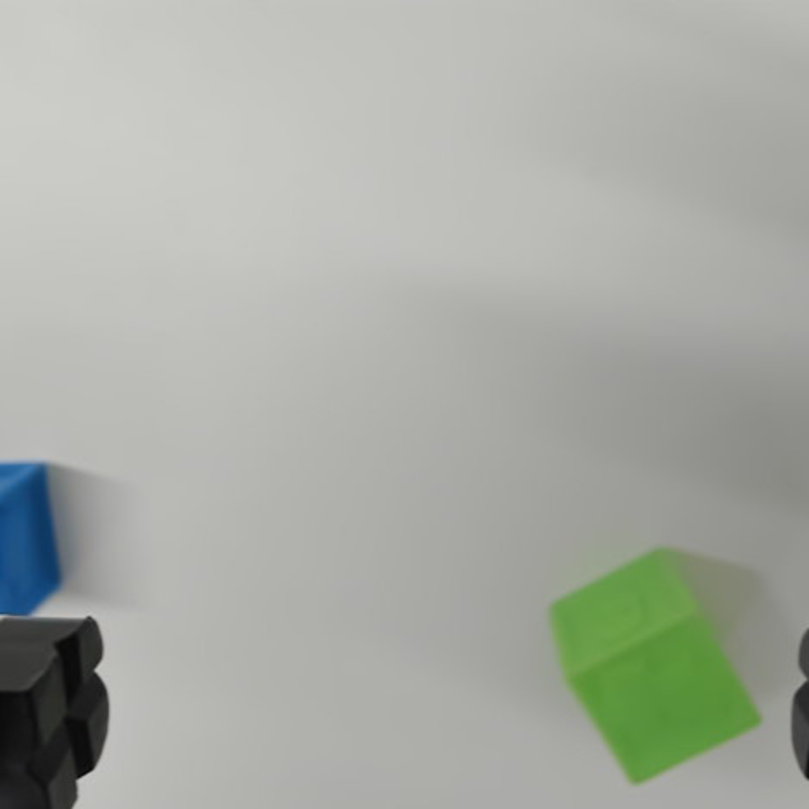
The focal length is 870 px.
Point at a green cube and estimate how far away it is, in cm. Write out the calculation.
Pixel: (649, 671)
Edge pixels: (602, 578), (692, 755)
Apparent size = √((692 − 602)² + (755 − 578)²) = 199 px
Actual size ≈ 7.2 cm
Distance = focal length × actual size ÷ apparent size = 870 × 7.2 ÷ 199 = 31.5 cm
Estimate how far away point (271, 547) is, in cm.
35.3
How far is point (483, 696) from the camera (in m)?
0.369
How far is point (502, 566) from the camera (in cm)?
35.4
